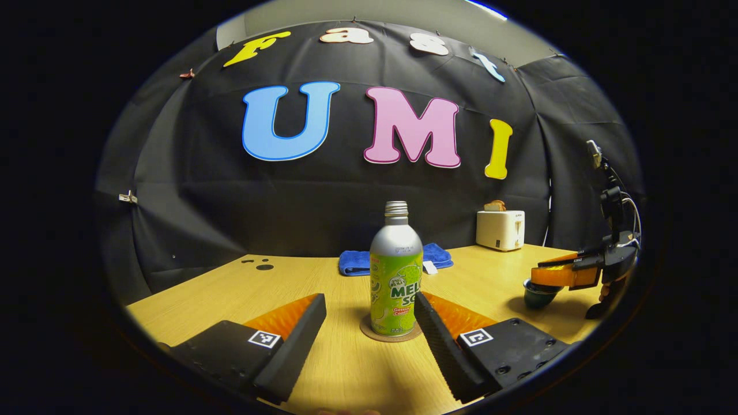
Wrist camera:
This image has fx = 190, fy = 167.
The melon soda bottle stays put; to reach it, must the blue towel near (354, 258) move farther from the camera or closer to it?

closer

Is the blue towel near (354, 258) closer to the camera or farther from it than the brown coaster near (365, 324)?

farther

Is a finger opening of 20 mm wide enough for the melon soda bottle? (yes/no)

no

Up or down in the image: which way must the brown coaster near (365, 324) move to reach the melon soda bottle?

up

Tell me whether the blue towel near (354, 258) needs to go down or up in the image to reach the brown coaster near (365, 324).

down

